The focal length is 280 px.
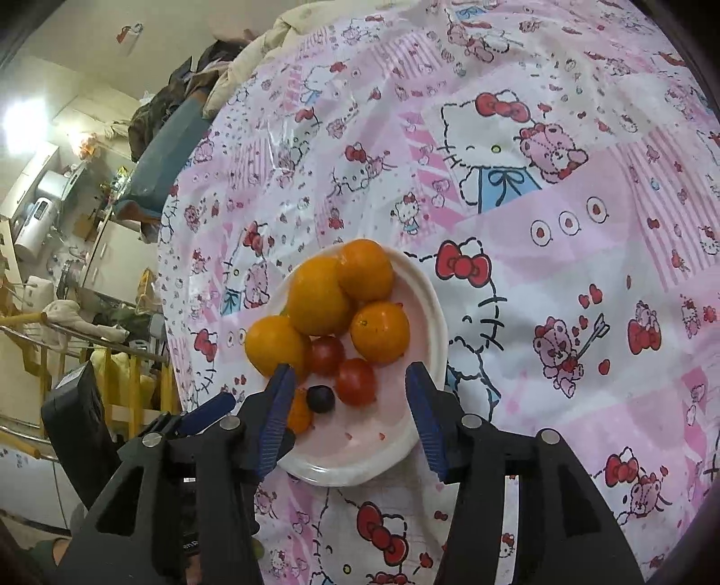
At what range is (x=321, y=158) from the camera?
0.298m

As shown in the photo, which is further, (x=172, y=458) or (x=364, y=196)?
(x=364, y=196)

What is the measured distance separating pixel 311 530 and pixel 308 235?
290mm

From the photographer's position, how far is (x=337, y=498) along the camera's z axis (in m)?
0.187

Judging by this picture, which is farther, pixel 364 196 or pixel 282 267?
pixel 282 267

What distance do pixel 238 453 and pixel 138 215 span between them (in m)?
0.564

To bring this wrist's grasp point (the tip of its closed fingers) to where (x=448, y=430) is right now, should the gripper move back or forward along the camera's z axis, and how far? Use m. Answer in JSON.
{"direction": "back", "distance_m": 0.054}

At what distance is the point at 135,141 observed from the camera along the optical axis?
58.6 cm

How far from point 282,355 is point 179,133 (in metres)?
0.653

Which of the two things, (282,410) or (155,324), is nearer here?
(282,410)

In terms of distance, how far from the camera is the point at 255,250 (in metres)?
0.334

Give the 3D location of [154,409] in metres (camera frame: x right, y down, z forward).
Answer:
(-1.276, 0.716, 1.383)

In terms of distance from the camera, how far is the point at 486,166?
0.180 metres

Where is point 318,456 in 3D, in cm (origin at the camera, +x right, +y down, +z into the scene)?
(-2.5, 12.5, 19.7)

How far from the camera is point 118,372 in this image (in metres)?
1.292

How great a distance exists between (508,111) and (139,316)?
2503 mm

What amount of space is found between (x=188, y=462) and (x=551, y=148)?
26.5cm

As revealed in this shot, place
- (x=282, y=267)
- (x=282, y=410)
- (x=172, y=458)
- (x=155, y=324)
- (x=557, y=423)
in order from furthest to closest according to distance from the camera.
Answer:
(x=155, y=324)
(x=282, y=267)
(x=557, y=423)
(x=282, y=410)
(x=172, y=458)

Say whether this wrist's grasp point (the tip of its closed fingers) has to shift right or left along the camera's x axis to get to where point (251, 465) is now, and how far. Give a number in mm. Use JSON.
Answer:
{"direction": "left", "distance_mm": 28}

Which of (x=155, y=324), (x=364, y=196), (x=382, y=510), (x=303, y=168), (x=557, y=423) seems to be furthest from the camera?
(x=155, y=324)

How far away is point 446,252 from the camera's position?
0.188 m

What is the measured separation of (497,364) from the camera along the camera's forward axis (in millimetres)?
149

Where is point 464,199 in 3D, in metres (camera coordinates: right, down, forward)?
(0.087, -0.076, 0.188)

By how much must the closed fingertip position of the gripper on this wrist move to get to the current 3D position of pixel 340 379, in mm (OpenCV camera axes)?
(-7, 20, 63)

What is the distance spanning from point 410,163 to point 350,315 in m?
0.151

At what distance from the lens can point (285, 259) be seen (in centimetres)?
29.1

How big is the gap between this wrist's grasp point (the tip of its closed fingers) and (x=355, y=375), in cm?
6.0
